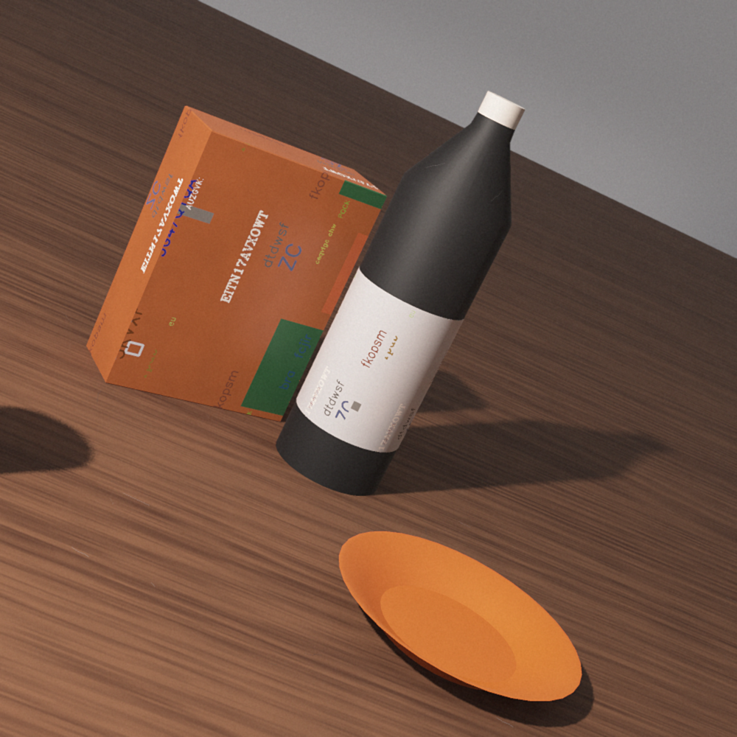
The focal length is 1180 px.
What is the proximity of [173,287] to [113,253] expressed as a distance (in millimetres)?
338

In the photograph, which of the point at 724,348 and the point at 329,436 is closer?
the point at 329,436

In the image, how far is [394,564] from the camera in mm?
796

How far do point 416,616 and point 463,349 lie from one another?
743mm

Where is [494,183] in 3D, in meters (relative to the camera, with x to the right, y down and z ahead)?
(0.089, -0.131, 0.837)

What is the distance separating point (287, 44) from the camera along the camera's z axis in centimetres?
478.0

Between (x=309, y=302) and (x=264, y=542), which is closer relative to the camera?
(x=264, y=542)

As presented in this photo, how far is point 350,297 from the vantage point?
0.876m

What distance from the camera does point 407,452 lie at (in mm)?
1040

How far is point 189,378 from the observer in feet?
2.996

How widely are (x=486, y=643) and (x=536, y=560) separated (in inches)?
7.51

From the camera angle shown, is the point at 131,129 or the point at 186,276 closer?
the point at 186,276

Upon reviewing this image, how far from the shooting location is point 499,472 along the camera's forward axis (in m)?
1.104

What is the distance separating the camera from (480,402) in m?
1.288

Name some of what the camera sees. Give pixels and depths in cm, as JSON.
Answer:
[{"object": "plate", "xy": [459, 617], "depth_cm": 78.4}]

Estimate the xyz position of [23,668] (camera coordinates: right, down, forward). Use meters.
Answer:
(-0.160, 0.138, 0.546)

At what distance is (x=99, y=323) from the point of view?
3.013ft

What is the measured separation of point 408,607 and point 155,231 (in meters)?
0.331
